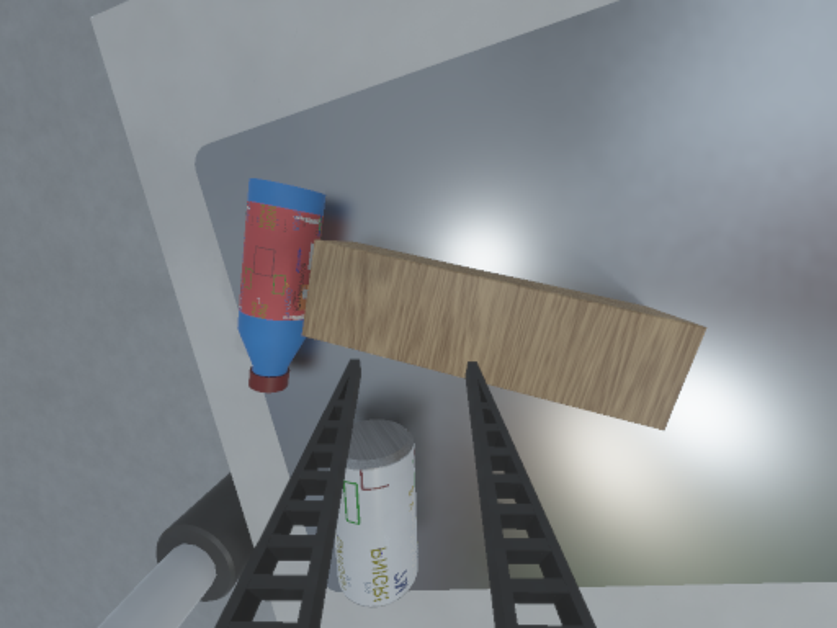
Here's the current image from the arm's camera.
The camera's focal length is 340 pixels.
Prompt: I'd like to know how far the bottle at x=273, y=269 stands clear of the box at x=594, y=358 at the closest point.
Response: 0.02 m

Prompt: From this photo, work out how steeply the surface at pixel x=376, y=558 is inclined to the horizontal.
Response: 18 degrees

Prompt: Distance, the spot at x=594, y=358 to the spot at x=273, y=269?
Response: 0.21 m

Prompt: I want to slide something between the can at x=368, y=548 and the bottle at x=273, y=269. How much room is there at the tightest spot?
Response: 0.05 m

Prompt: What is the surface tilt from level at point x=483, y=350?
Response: 0 degrees

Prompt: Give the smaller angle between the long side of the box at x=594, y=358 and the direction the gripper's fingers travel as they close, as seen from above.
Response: 11 degrees

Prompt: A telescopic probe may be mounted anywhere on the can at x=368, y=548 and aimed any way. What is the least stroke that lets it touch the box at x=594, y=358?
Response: 0.07 m

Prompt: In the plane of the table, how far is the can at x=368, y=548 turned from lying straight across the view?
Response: 88 degrees

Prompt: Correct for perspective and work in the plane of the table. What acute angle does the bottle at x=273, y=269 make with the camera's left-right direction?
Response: 79 degrees

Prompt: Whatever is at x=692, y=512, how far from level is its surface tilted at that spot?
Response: 0 degrees

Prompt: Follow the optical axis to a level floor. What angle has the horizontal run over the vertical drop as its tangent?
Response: 15 degrees

